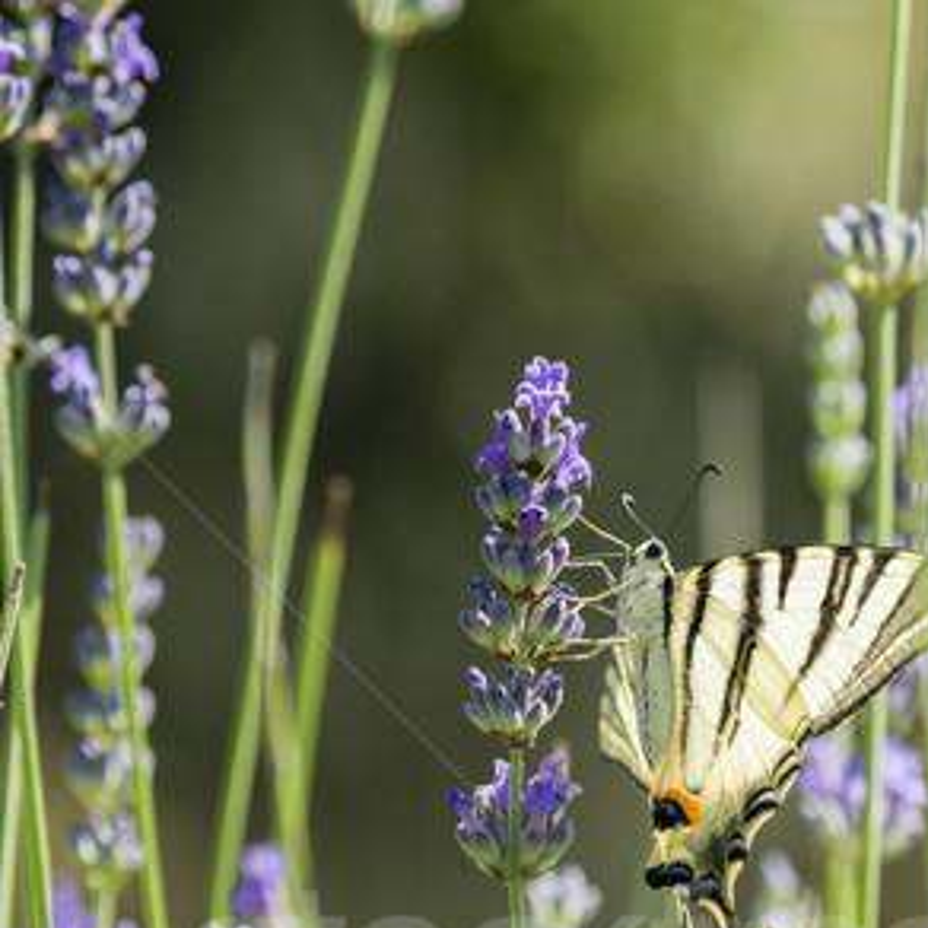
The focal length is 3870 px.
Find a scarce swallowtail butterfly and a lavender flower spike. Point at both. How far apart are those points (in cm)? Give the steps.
Scarce swallowtail butterfly: pixel (751, 691), depth ≈ 39.5 cm
Lavender flower spike: pixel (525, 624), depth ≈ 32.6 cm
Difference across the image ≈ 2.1 cm
Depth difference = 39.5 − 32.6 = 6.9 cm
Total distance = √(difference across the image² + depth difference²) = √(2.1² + 6.9²) = 7.2 cm
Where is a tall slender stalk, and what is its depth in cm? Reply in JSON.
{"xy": [154, 907], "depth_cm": 34.8}
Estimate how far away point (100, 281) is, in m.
0.35
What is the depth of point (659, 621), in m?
0.41
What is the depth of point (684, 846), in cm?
40.1
